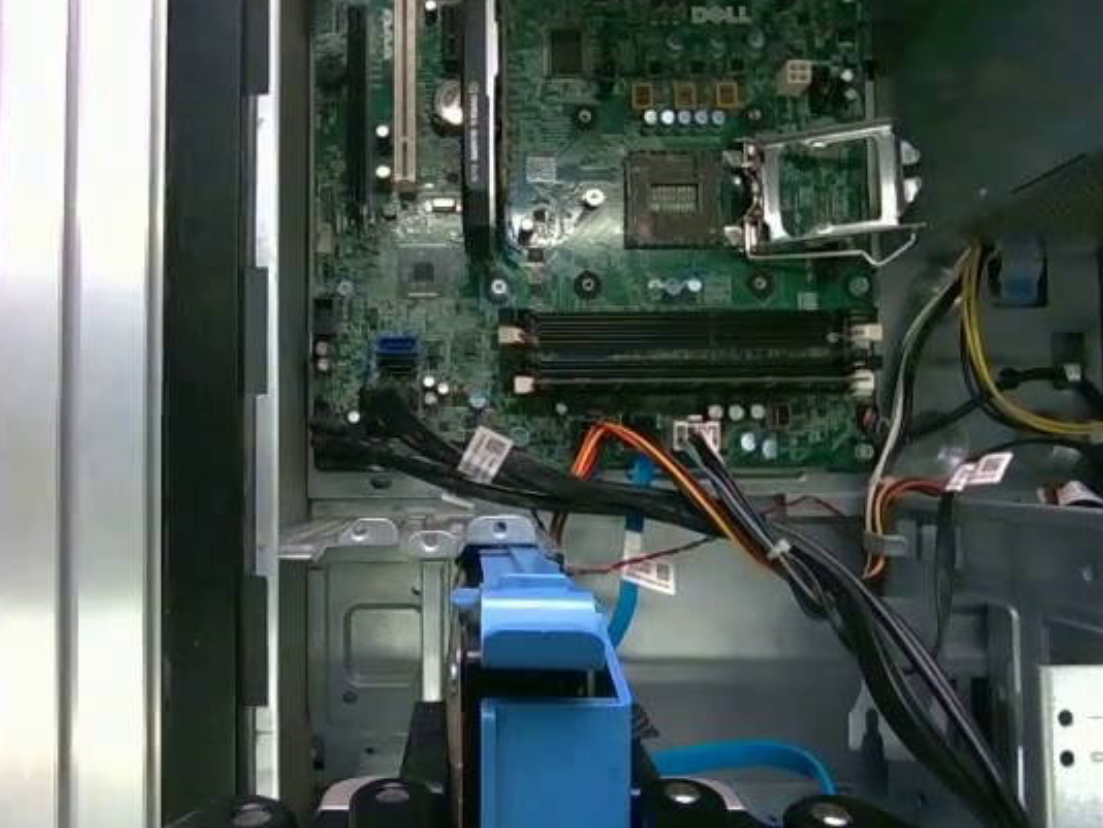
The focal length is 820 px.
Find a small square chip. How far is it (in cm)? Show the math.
Position in the image: (674, 193)
Edges: (626, 201), (719, 201)
Apparent size = 719 - 626 = 93 px
True size: about 4.1 cm
Distance from the camera = focal length * true size / apparent size = 820 * 4.1 / 93 = 36.2 cm
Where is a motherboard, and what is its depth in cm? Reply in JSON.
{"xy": [542, 85], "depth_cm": 36.3}
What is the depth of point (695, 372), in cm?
34.4
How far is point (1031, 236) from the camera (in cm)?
32.9
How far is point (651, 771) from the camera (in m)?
0.125
